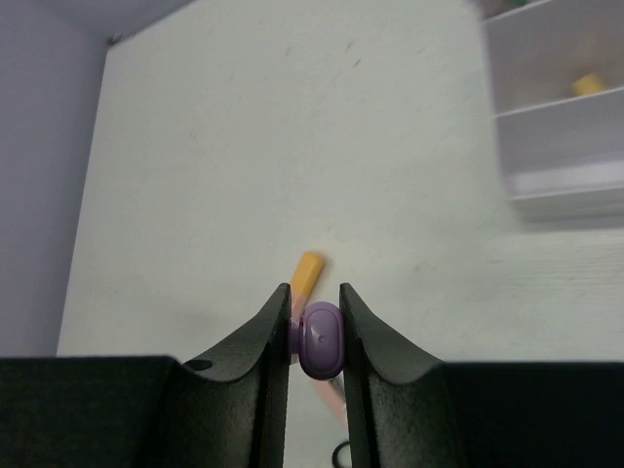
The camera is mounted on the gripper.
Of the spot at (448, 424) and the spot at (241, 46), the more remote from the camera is the spot at (241, 46).
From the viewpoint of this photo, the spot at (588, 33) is 22.6 cm away.
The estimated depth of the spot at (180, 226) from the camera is 52.7 cm.
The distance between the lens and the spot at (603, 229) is 26.7 cm.
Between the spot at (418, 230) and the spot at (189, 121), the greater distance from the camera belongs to the spot at (189, 121).
